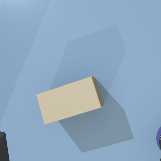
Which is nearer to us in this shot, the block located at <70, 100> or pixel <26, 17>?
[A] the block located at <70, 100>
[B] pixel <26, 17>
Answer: [A]
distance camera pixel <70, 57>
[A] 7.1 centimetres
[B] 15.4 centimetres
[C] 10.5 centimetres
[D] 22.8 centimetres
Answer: [D]
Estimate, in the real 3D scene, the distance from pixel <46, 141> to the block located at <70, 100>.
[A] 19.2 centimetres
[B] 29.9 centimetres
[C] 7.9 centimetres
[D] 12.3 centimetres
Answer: [C]
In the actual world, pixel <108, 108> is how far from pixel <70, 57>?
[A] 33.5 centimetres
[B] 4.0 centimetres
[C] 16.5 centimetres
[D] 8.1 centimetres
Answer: [D]
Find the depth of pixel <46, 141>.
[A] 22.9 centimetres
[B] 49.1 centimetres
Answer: [A]
